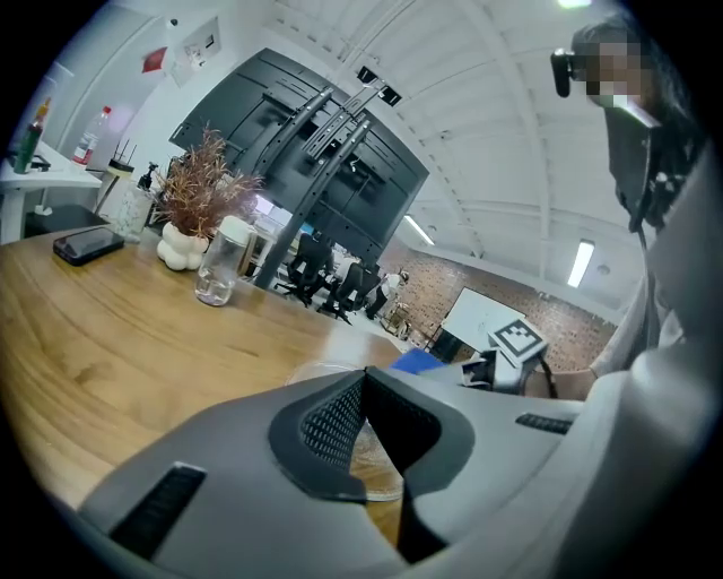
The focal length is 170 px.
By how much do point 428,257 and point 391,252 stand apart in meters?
1.232

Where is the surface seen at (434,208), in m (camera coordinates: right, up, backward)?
(1.519, 1.660, -3.293)

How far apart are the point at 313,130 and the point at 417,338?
4.070 meters

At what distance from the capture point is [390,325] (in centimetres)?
417.0

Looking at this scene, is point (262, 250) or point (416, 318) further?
point (416, 318)

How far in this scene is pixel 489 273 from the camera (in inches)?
129.70

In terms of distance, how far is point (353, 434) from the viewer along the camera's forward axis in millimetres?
84

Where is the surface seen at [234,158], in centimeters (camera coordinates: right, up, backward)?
(-51.4, 51.2, -48.9)

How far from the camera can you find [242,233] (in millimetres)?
249

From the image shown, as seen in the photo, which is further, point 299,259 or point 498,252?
point 498,252

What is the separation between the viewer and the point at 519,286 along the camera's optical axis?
2792mm

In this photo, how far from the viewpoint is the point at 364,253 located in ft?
2.716

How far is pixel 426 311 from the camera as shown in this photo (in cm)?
393.6

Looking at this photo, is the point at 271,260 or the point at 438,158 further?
the point at 438,158

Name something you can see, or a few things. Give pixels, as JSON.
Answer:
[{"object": "clear plate", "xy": [314, 370]}]

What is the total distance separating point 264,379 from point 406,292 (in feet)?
14.645

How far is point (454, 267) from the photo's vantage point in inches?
151.76

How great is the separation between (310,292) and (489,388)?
2794 mm
